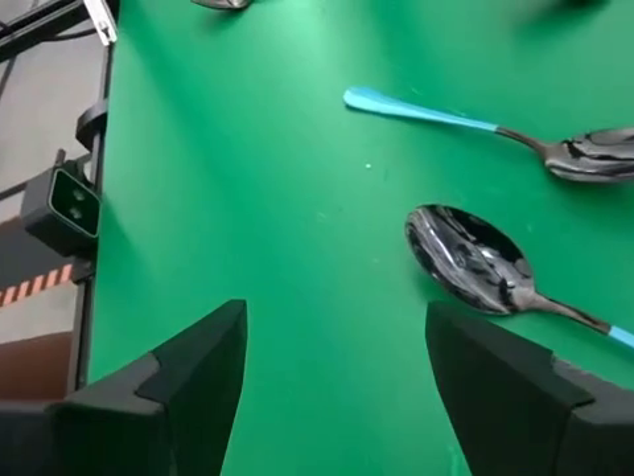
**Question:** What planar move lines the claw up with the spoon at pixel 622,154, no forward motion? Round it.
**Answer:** Jog 14 cm right and 2 cm up.

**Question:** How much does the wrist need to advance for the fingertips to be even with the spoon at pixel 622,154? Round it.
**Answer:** The spoon at pixel 622,154 is 10 cm ahead.

